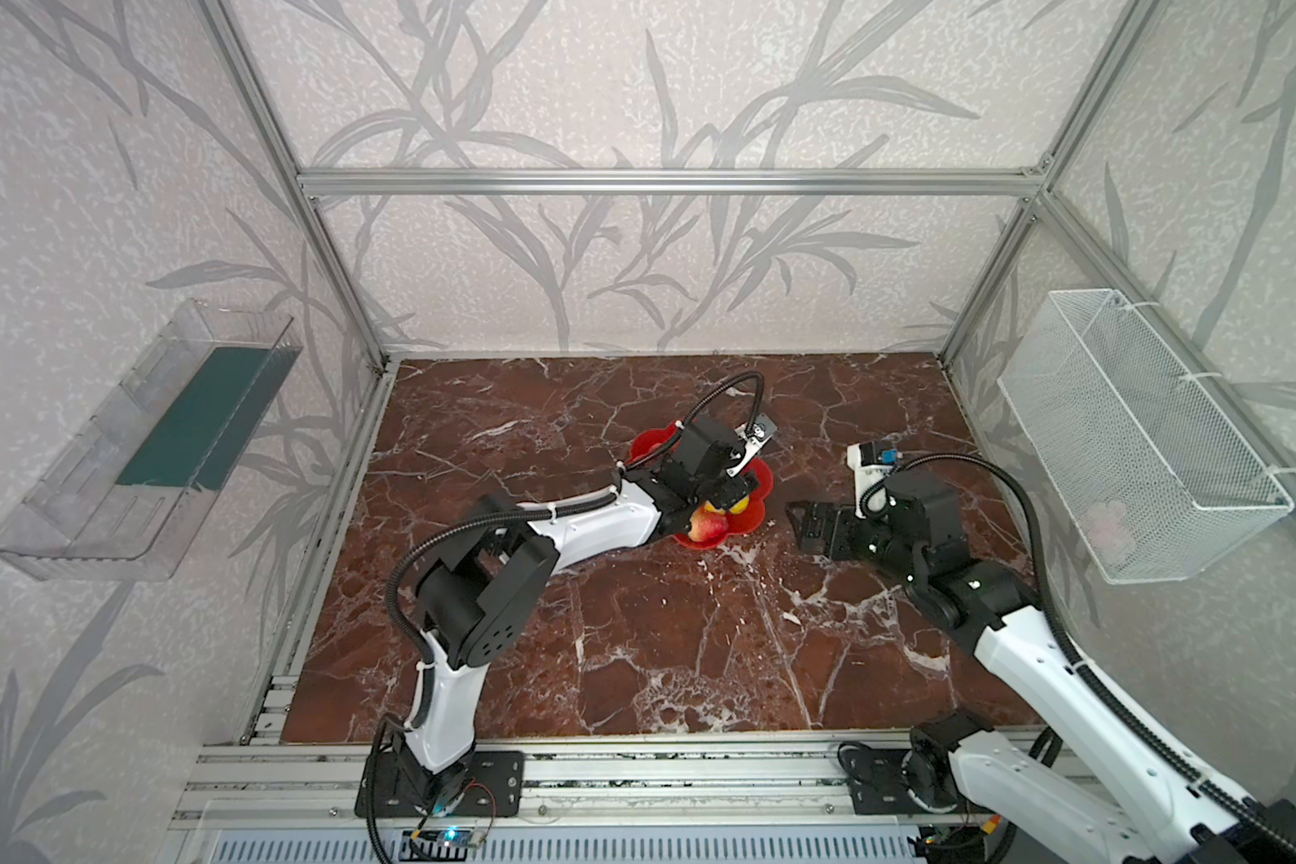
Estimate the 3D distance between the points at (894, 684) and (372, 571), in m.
0.793
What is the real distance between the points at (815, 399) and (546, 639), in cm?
66.4
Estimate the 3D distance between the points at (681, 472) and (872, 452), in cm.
22.8
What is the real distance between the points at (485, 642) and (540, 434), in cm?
62.8
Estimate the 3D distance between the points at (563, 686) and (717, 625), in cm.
23.7
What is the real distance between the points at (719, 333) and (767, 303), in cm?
11.6
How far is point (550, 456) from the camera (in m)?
1.083
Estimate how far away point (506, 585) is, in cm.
50.3
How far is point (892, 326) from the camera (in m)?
1.244
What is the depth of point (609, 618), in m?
0.894
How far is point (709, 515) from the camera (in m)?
0.937
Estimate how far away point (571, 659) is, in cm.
85.5
